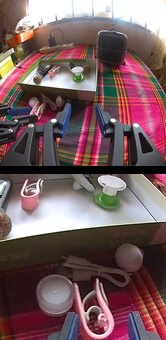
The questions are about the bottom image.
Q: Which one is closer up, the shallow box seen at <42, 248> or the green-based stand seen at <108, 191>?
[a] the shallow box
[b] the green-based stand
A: [a]
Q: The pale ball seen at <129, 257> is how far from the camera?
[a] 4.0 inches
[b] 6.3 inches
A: [b]
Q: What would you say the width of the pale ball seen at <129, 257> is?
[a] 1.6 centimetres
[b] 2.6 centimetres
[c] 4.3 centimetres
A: [b]
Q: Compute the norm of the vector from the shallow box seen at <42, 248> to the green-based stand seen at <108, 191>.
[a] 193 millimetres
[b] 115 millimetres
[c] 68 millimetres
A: [b]
